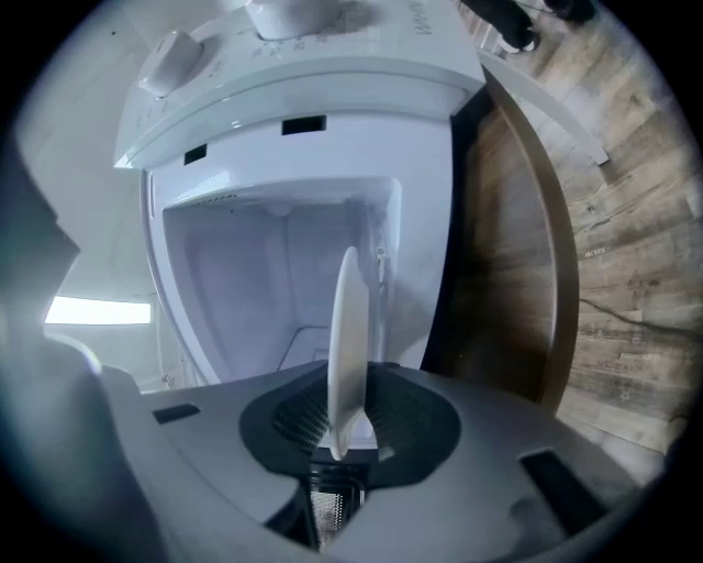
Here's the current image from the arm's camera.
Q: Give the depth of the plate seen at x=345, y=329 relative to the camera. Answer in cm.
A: 9 cm
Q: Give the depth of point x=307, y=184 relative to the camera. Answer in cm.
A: 9 cm
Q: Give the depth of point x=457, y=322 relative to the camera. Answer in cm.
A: 11 cm
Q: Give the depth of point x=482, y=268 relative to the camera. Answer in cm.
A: 8 cm
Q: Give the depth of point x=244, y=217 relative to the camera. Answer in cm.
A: 19 cm
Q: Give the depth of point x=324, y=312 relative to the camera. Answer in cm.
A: 40 cm
